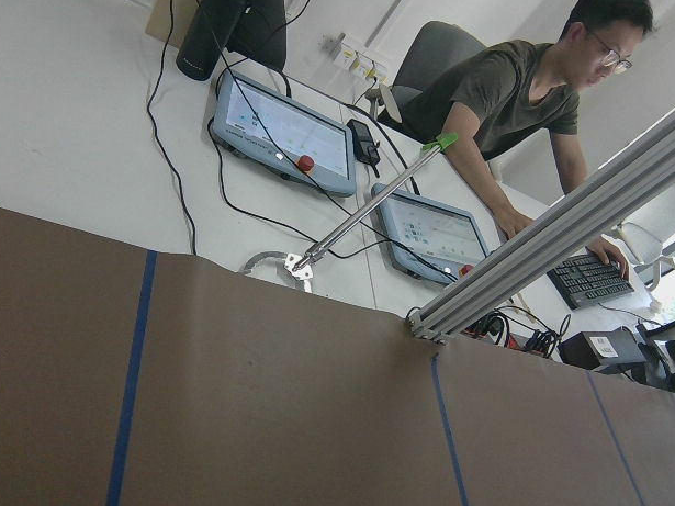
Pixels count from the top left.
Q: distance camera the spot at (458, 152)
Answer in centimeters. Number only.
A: 138.3
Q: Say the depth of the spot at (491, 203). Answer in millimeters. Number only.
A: 1351
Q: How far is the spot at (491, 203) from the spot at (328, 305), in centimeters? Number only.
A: 82.8
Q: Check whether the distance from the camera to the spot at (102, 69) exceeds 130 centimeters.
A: No
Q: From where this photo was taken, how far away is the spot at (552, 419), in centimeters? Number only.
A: 79.4
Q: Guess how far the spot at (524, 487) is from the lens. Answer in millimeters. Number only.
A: 671
